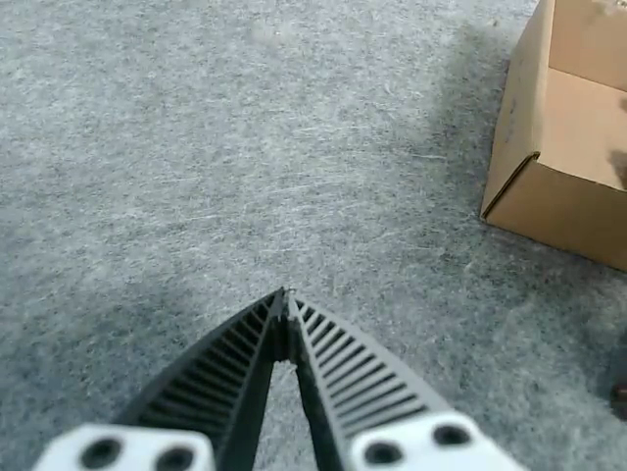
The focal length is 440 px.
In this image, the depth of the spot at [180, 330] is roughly 18 centimetres.
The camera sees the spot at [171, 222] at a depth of 21 centimetres.
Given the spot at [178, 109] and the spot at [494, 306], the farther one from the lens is the spot at [178, 109].
